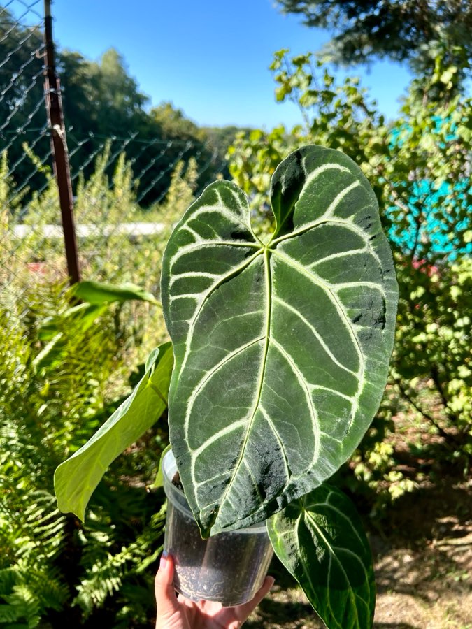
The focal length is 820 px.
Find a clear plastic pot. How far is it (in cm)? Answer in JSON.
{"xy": [214, 554], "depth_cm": 72.2}
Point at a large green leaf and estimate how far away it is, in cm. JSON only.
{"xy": [275, 336], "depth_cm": 58.7}
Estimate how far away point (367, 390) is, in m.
0.562
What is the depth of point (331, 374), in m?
0.570
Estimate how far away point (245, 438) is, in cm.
57.5
